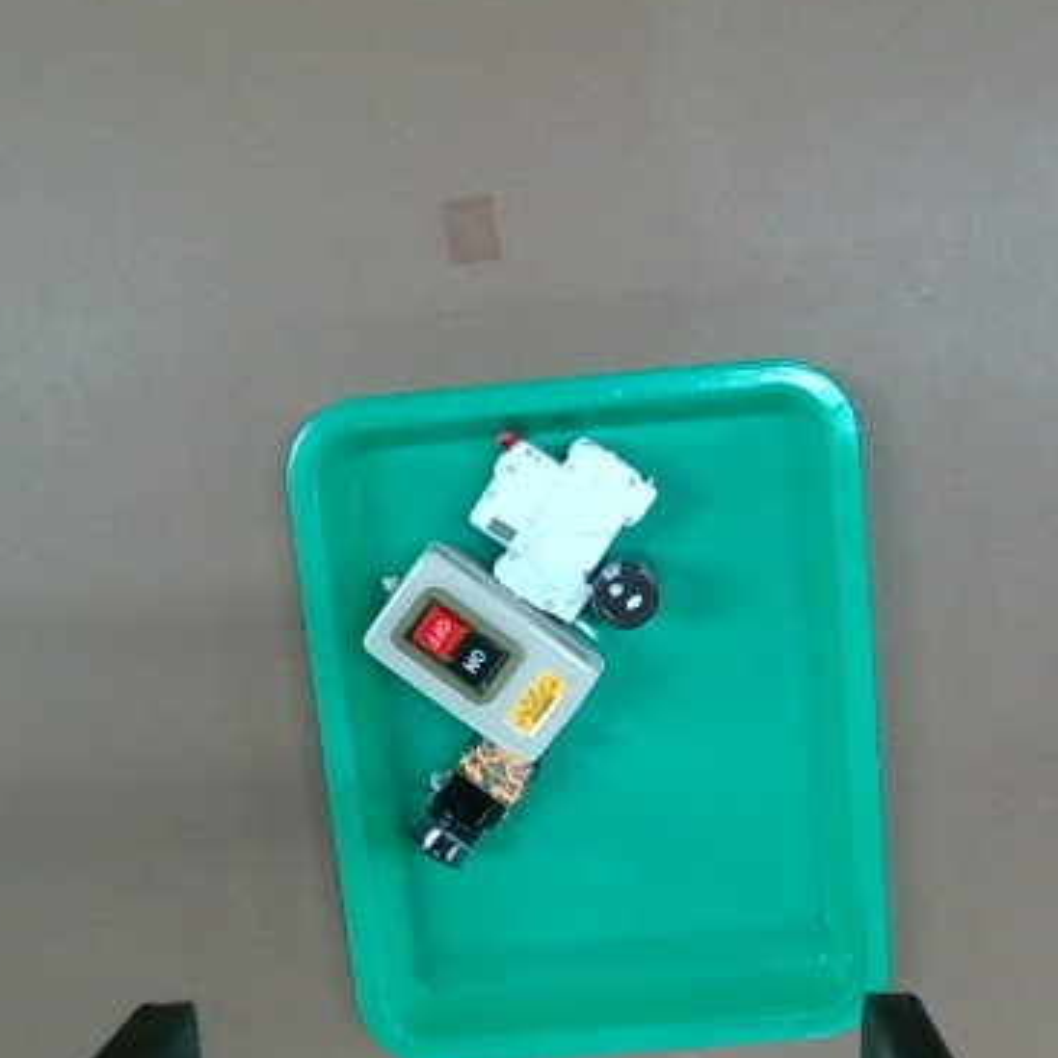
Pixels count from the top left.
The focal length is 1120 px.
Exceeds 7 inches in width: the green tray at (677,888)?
yes
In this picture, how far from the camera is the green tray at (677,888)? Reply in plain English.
Along the camera's viewing axis, the green tray at (677,888) is 22.5 inches out.
